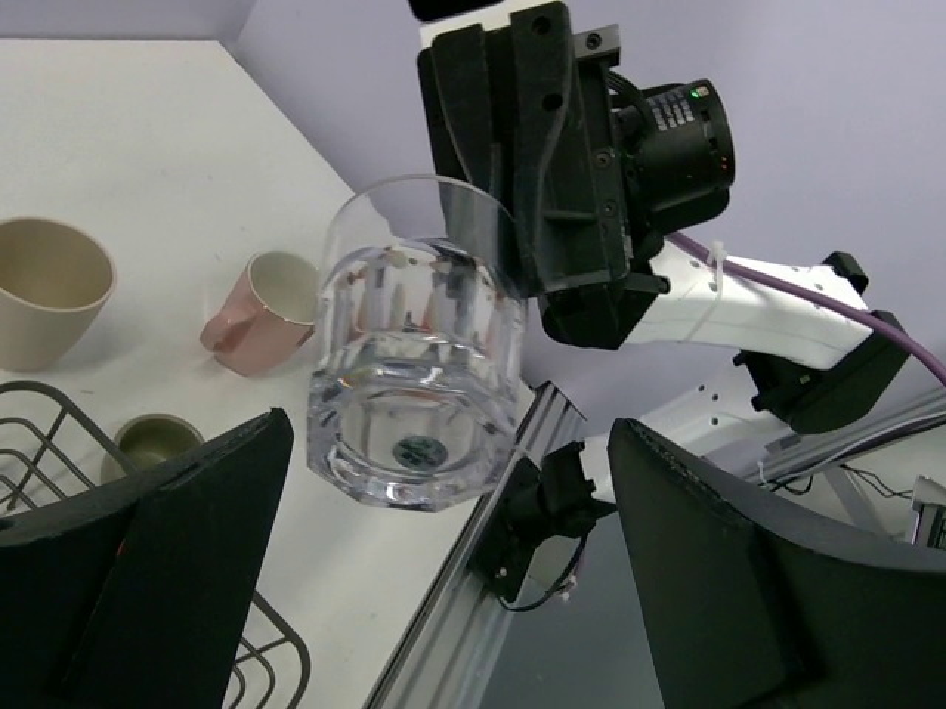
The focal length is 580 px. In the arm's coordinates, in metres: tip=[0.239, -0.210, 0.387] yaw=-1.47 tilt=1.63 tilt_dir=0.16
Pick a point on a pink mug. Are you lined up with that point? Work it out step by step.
Pink mug: pixel (263, 321)
Where the gripper would land if lowered straight down: (448, 426)
Offset right in the image: about -0.001 m
Offset up in the image: about 0.274 m
Image right, in the arm's axes = (cos(yaw), sin(yaw)) = (cos(-1.47), sin(-1.47)) = (0.101, -0.995)
Image up, in the arm's axes = (-sin(yaw), cos(yaw)) = (0.995, 0.101)
Move = offset right * image right + offset up * image up = -0.001 * (0.101, -0.995) + 0.274 * (0.995, 0.101) = (0.273, 0.029) m
Target = tip + move = (0.239, -0.210) + (0.273, 0.029) = (0.512, -0.181) m
Length of the move = sqrt(0.273^2 + 0.029^2) = 0.275 m
Lined up (within 0.02 m)? 0.275 >= 0.02, so no
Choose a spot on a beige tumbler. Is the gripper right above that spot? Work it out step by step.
Beige tumbler: pixel (56, 273)
Where the gripper would land if lowered straight down: (448, 426)
Offset right in the image: about -0.149 m
Offset up in the image: about 0.249 m
Image right, in the arm's axes = (cos(yaw), sin(yaw)) = (cos(-1.47), sin(-1.47)) = (0.101, -0.995)
Image up, in the arm's axes = (-sin(yaw), cos(yaw)) = (0.995, 0.101)
Move = offset right * image right + offset up * image up = -0.149 * (0.101, -0.995) + 0.249 * (0.995, 0.101) = (0.233, 0.173) m
Target = tip + move = (0.239, -0.210) + (0.233, 0.173) = (0.472, -0.037) m
Length of the move = sqrt(0.233^2 + 0.173^2) = 0.290 m
Lined up (within 0.02 m)? 0.290 >= 0.02, so no
